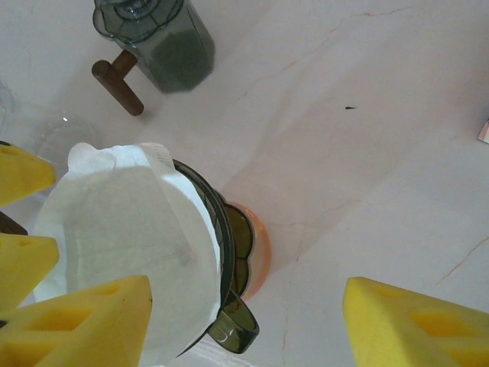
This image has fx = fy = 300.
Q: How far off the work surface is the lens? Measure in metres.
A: 0.304
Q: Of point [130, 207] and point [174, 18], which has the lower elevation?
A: point [174, 18]
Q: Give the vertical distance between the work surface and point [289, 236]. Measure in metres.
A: 0.000
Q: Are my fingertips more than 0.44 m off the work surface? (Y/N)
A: N
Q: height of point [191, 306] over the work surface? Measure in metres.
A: 0.162
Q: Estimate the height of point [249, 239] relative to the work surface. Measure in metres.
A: 0.091
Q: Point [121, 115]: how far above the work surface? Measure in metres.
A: 0.000
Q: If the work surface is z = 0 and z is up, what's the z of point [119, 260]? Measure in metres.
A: 0.157
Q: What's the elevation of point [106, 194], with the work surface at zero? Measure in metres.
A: 0.167
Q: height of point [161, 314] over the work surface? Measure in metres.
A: 0.161
